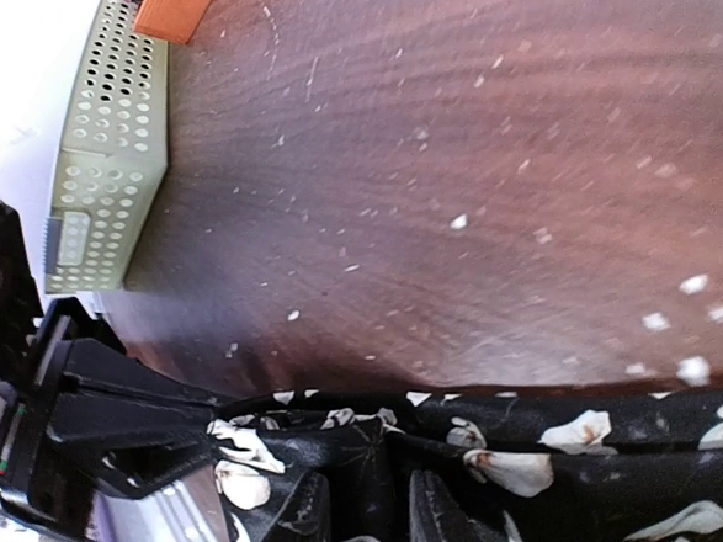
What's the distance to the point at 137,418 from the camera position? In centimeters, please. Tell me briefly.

It's about 12.6 cm away.

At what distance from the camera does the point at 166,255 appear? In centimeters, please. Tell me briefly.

I'd say 26.2 cm.

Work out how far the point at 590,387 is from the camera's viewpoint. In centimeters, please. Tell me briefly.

Depth: 7.1 cm.

